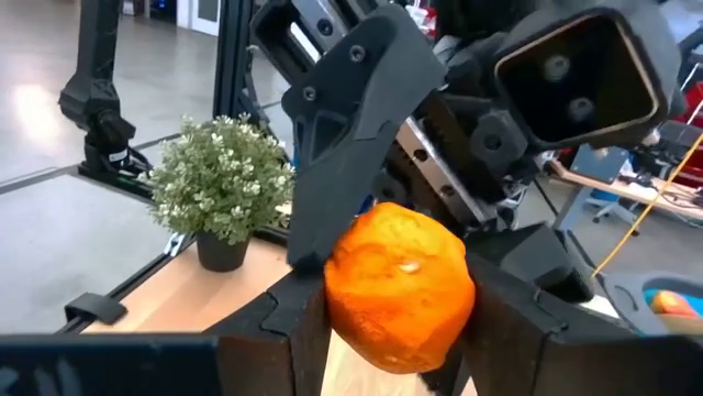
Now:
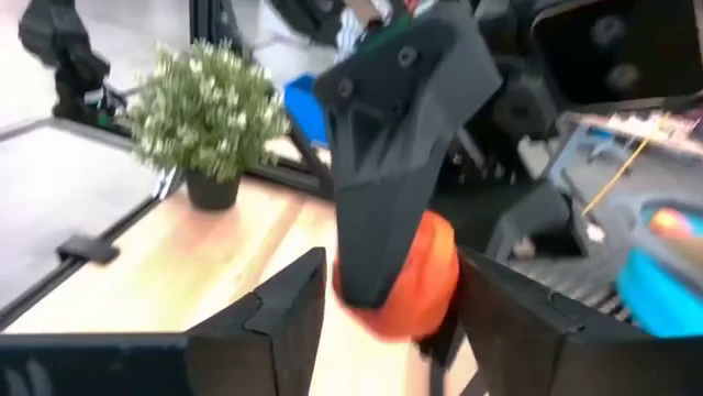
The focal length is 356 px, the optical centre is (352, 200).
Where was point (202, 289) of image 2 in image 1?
hidden
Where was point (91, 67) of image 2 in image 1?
[117, 130]
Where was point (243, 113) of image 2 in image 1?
[257, 181]
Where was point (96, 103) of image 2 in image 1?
[119, 161]
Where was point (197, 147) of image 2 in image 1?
[212, 211]
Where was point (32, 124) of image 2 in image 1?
[57, 171]
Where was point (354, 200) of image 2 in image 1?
moved
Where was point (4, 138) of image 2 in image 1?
[26, 185]
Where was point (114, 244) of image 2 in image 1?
[122, 302]
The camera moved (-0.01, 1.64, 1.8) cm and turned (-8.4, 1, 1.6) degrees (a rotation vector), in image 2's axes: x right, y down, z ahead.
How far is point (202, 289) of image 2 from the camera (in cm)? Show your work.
In image 1: hidden, so can't triangulate
Estimated depth: about 39.9 cm
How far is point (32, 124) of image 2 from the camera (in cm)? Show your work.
In image 1: (57, 171)
Lens distortion: small
Corrected for the turn = (57, 171) rotated by (8.4, -1, -1.6) degrees = (38, 125)
Disparity in x = 38 - 32 = 6 px, too small to triangulate
Estimated depth: about 204.2 cm
